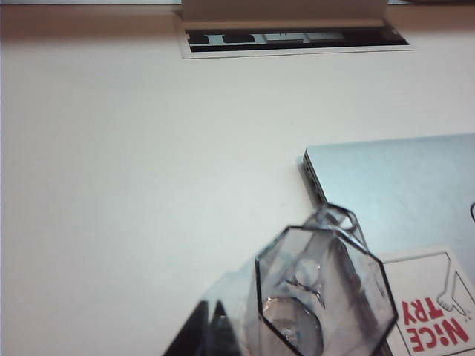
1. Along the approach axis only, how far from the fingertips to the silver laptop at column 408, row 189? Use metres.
0.235 metres
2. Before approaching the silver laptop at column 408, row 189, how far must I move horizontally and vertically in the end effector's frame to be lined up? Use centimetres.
right 17.5 centimetres / down 9.8 centimetres
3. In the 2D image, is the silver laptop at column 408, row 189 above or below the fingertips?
above
